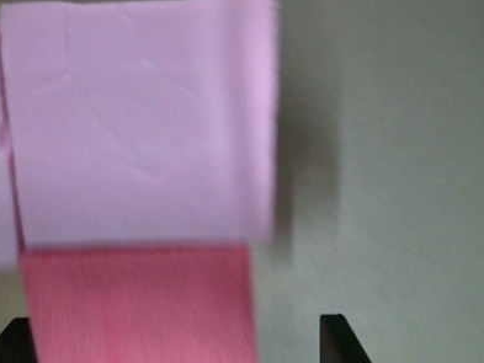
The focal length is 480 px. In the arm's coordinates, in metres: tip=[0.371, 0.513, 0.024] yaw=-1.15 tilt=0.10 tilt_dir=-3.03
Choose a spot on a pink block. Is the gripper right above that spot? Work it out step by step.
Pink block: pixel (144, 334)
Spot straight below the gripper: (180, 321)
Gap right in the picture ≈ -0.006 m
Gap up in the picture ≈ 0.019 m (measured in the arm's xy plane; from this camera angle, the point appears below the landing spot)
Picture right, in the arm's axes = (cos(yaw), sin(yaw)) = (cos(-1.15), sin(-1.15)) = (0.408, -0.913)
Picture up, in the arm's axes = (-sin(yaw), cos(yaw)) = (0.913, 0.408)
Move = gap right × picture right + gap up × picture up = -0.006 × (0.408, -0.913) + 0.019 × (0.913, 0.408) = (0.015, 0.013) m
New position = tip + move = (0.371, 0.513) + (0.015, 0.013) = (0.386, 0.526) m
Length of the move = √(0.015² + 0.013²) = 0.01985 m
Lined up (within 0.02 m)? 0.01985 < 0.02, so yes
